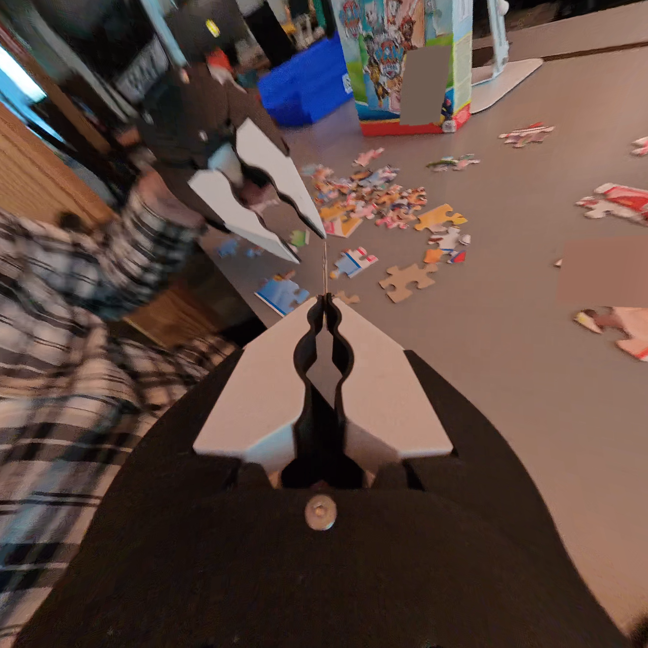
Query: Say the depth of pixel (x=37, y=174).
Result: approx. 0.56 m
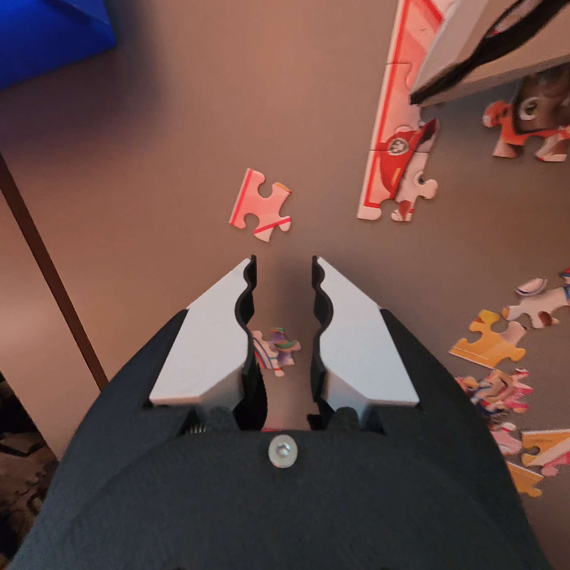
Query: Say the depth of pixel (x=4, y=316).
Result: approx. 0.28 m
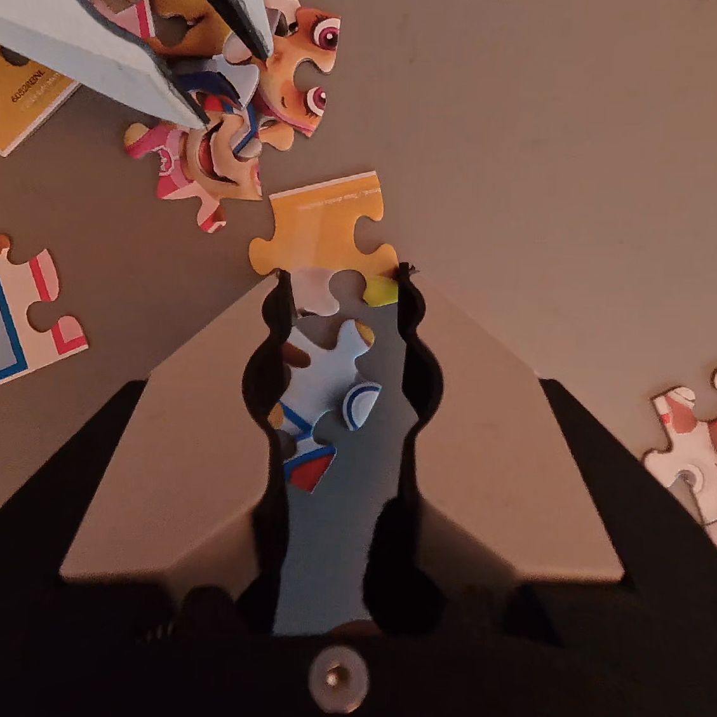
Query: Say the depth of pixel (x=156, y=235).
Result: approx. 0.15 m
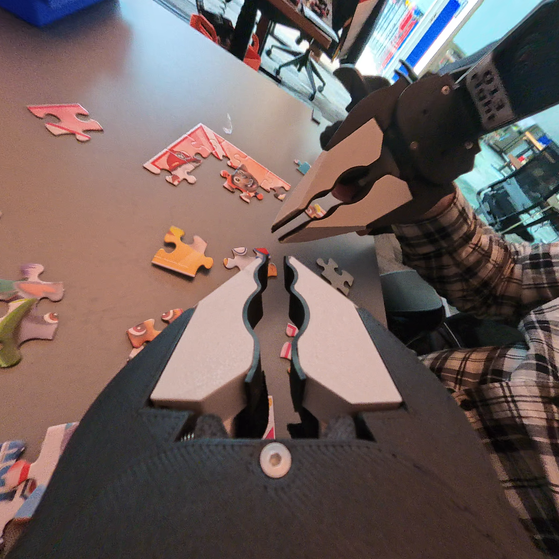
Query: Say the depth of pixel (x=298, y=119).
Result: approx. 0.45 m
